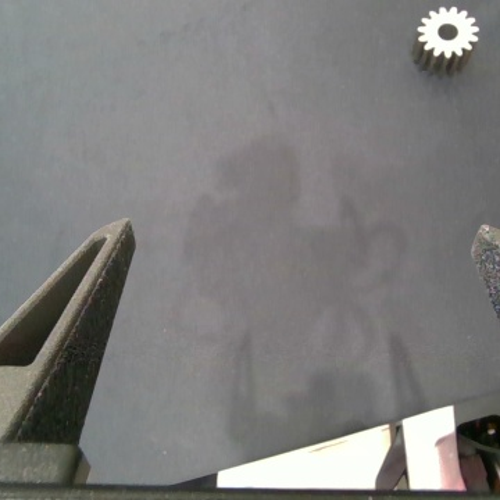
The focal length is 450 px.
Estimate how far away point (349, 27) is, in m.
0.365
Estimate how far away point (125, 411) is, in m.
0.321
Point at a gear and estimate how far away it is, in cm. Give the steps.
Pixel: (447, 29)
Edges: (420, 33), (472, 47)
Apparent size = sqrt((472 - 420)^2 + (47 - 33)^2) = 54 px
True size: about 3.8 cm
Distance from the camera = focal length * true size / apparent size = 450 * 3.8 / 54 = 31.7 cm
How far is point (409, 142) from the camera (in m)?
0.339
